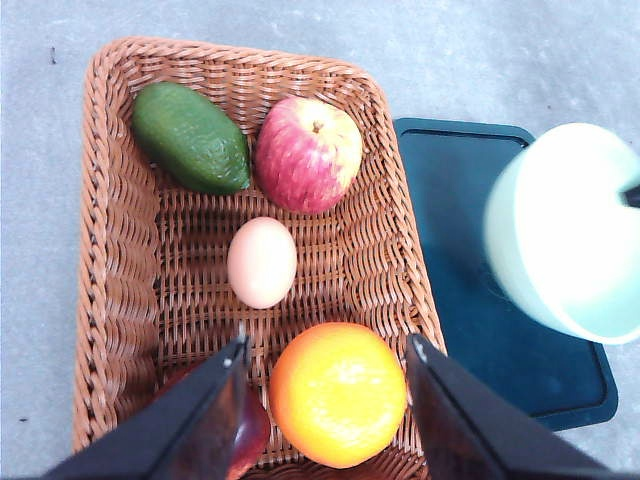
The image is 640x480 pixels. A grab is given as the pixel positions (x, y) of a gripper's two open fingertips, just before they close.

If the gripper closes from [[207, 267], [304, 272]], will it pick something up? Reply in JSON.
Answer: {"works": true}

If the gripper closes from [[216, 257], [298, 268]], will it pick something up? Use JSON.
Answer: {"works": true}

